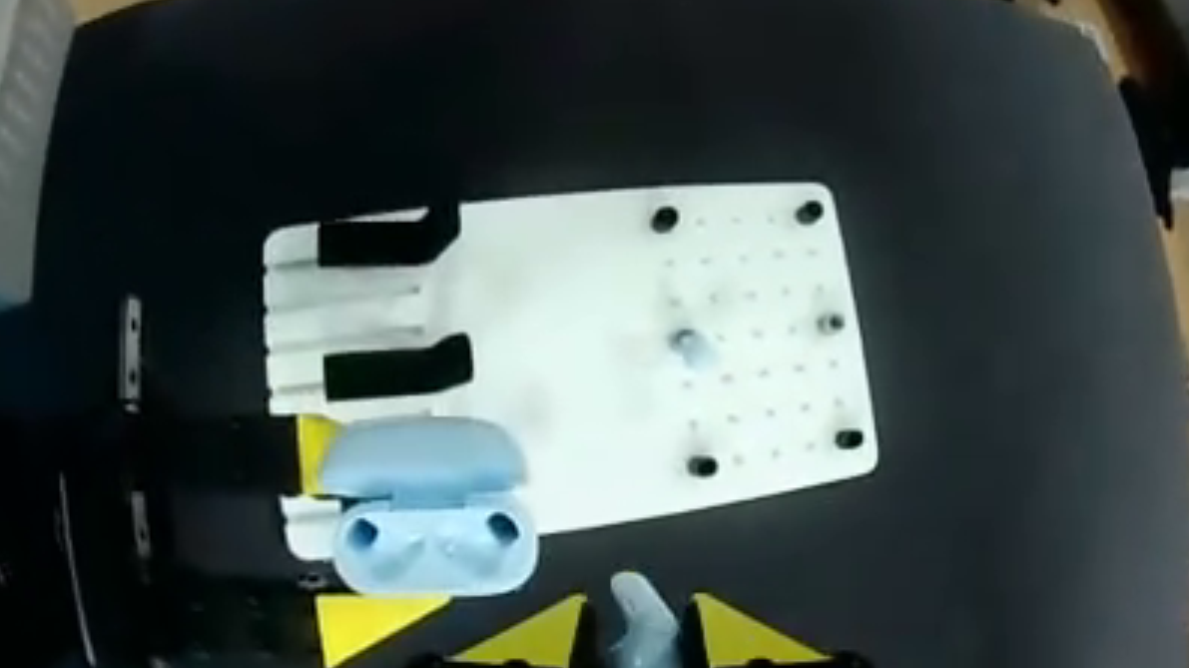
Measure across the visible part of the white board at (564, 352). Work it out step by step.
Physical size ≈ 15.8 cm
Endpoints: (545, 198), (586, 525)
Apparent size = √((586 − 545)² + (525 − 198)²) = 330 px
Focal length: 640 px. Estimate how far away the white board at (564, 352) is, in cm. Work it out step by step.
Depth = focal length × physical size ÷ apparent size = 640 × 15.8 ÷ 330 = 30.6 cm
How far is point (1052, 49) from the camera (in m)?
0.421
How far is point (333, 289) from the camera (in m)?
0.268
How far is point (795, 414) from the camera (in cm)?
31.6
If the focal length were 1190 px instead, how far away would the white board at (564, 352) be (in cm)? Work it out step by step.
Depth = focal length × physical size ÷ apparent size = 1190 × 15.8 ÷ 330 = 57.0 cm
